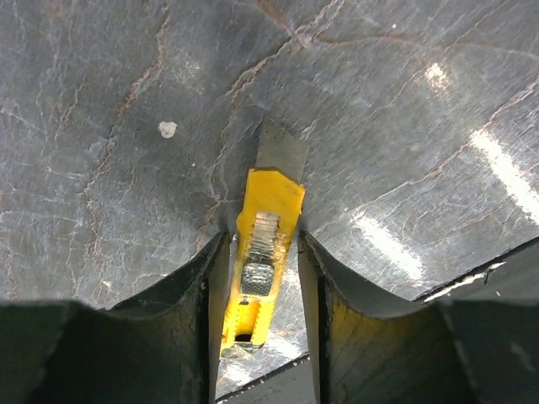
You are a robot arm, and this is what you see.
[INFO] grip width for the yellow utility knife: 2.2 cm
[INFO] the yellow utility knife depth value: 13.4 cm
